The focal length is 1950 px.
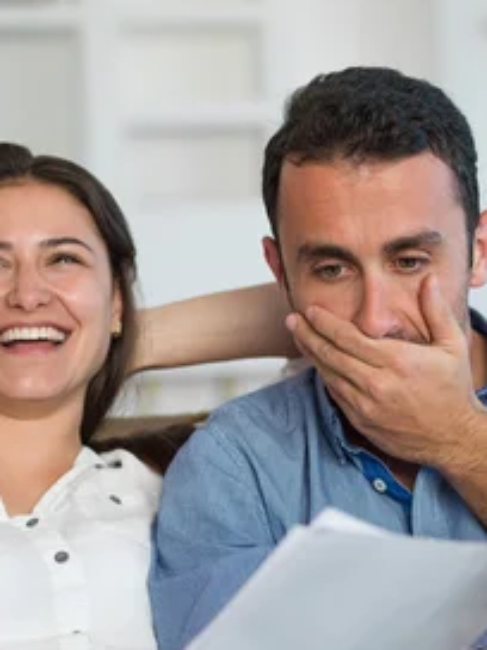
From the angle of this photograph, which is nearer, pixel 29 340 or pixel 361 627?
pixel 361 627

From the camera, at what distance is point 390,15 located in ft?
16.9

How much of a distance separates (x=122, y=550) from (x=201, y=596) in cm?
16

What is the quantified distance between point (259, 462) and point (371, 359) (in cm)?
19

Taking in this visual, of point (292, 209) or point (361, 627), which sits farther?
point (292, 209)

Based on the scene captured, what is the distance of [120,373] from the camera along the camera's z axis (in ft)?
7.70

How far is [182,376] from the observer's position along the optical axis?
4.42 m

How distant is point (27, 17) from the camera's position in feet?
15.5

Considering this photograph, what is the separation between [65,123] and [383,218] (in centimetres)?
299

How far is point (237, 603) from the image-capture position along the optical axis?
1.31 m

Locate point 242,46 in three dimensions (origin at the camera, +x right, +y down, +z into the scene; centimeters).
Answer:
(0, -73, 509)

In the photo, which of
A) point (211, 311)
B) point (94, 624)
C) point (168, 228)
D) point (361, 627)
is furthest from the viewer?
point (168, 228)

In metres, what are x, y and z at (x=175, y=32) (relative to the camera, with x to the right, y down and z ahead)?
(-0.17, -0.75, 4.98)

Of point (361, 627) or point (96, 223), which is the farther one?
point (96, 223)

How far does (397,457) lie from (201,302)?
58cm

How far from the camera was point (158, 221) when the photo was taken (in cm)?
455

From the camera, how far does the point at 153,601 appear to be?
1977 millimetres

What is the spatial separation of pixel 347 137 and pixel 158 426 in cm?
56

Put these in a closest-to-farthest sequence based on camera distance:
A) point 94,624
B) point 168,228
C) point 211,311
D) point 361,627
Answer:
point 361,627, point 94,624, point 211,311, point 168,228

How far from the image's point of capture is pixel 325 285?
2.04m

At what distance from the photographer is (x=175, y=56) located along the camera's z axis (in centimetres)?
509

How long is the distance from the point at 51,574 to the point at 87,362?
314mm

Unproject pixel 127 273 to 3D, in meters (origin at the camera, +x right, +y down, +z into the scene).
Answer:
(-0.14, -0.06, 2.34)
